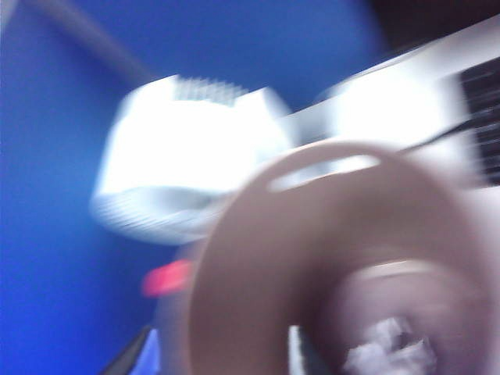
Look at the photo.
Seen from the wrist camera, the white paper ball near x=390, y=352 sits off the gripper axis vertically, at 0.237 metres down.
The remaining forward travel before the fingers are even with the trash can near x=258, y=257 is 0.178 metres.
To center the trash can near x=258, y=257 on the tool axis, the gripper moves 0.010 metres right and 0.124 metres down.
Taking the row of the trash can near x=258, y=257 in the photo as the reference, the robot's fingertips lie below it.
